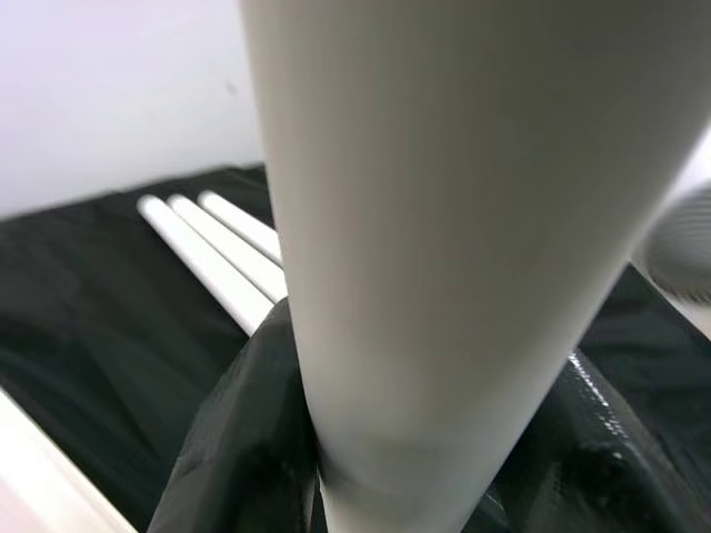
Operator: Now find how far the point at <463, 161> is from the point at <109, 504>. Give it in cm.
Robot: About 30.9 cm
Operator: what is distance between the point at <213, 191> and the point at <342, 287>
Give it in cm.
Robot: About 56.5 cm
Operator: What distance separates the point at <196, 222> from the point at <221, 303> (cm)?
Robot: About 13.8 cm
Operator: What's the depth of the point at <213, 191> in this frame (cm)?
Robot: About 58.2 cm
